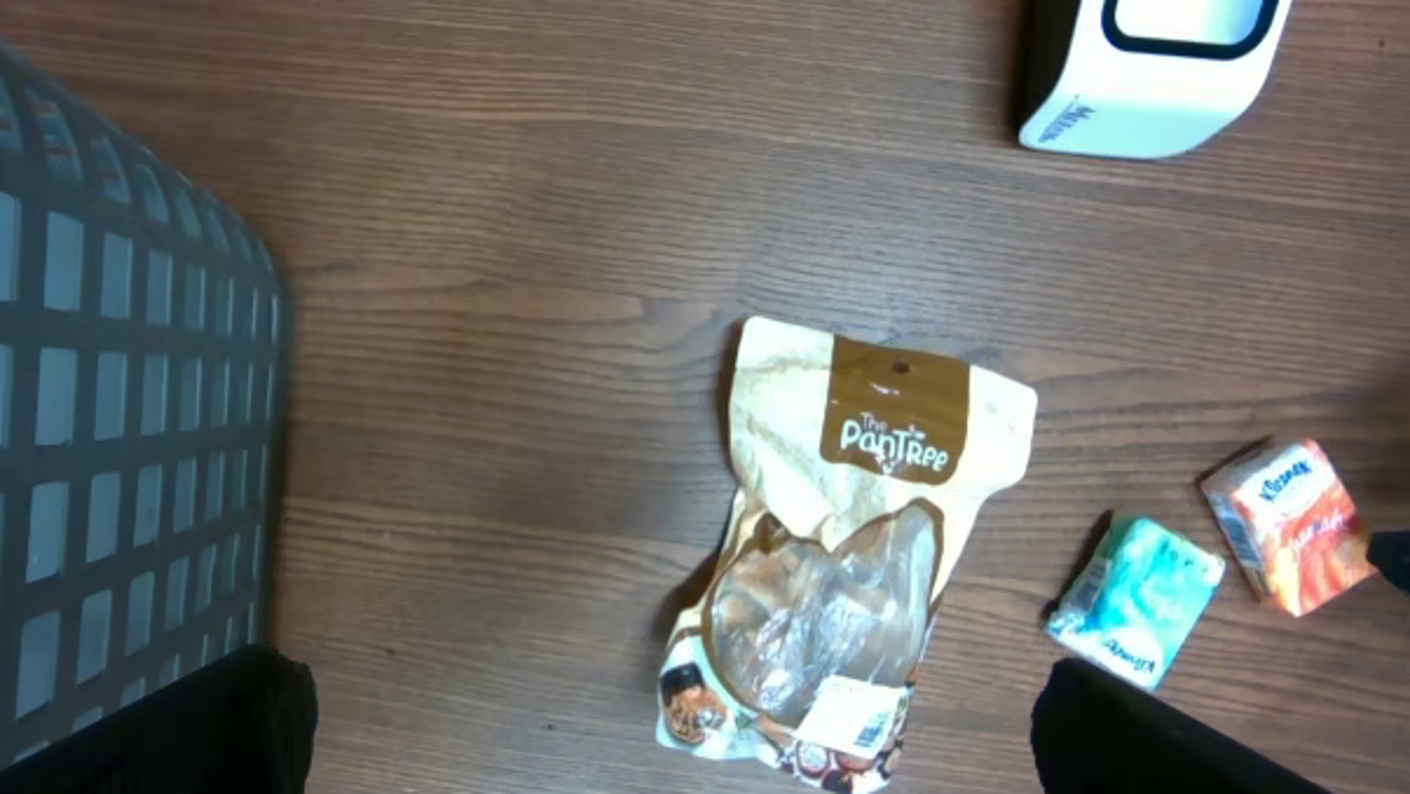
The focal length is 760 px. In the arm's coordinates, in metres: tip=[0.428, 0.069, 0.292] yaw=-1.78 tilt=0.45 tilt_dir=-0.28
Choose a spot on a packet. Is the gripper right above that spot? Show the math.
Packet: at (877, 432)
Spot straight below the gripper: (644, 483)
Error right in the picture ≈ 0.107 m
Error up in the picture ≈ 0.028 m
Picture right, in the arm's axes = (cos(yaw), sin(yaw)) = (cos(-1.78), sin(-1.78)) = (-0.208, -0.978)
Picture up, in the arm's axes = (-sin(yaw), cos(yaw)) = (0.978, -0.208)
Move = error right × picture right + error up × picture up = 0.107 × (-0.208, -0.978) + 0.028 × (0.978, -0.208) = (0.005, -0.110) m
Goal = tip + move = (0.428, 0.069) + (0.005, -0.110) = (0.433, -0.041) m
Length of the move = √(0.005² + (-0.110)²) = 0.110 m
Lined up (within 0.02 m)? 0.110 ≥ 0.02, so no
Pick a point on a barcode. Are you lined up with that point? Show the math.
Barcode: at (872, 734)
Spot straight below the gripper: (644, 483)
Error right in the picture ≈ 0.111 m
Error up in the picture ≈ -0.120 m
Picture right, in the arm's axes = (cos(yaw), sin(yaw)) = (cos(-1.78), sin(-1.78)) = (-0.208, -0.978)
Picture up, in the arm's axes = (-sin(yaw), cos(yaw)) = (0.978, -0.208)
Move = error right × picture right + error up × picture up = 0.111 × (-0.208, -0.978) + (-0.120) × (0.978, -0.208) = (-0.140, -0.084) m
Goal = tip + move = (0.428, 0.069) + (-0.140, -0.084) = (0.288, -0.015) m
Length of the move = √((-0.140)² + (-0.084)²) = 0.163 m
Lined up (within 0.02 m)? 0.163 ≥ 0.02, so no
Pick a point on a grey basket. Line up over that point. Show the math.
Grey basket: at (101, 319)
Spot straight below the gripper: (644, 483)
Error right in the picture ≈ -0.164 m
Error up in the picture ≈ 0.062 m
Picture right, in the arm's axes = (cos(yaw), sin(yaw)) = (cos(-1.78), sin(-1.78)) = (-0.208, -0.978)
Picture up, in the arm's axes = (-sin(yaw), cos(yaw)) = (0.978, -0.208)
Move = error right × picture right + error up × picture up = -0.164 × (-0.208, -0.978) + 0.062 × (0.978, -0.208) = (0.095, 0.147) m
Goal = tip + move = (0.428, 0.069) + (0.095, 0.147) = (0.523, 0.216) m
Length of the move = √(0.095² + 0.147²) = 0.175 m
Already lined up (within 0.02 m)? 0.175 ≥ 0.02, so no
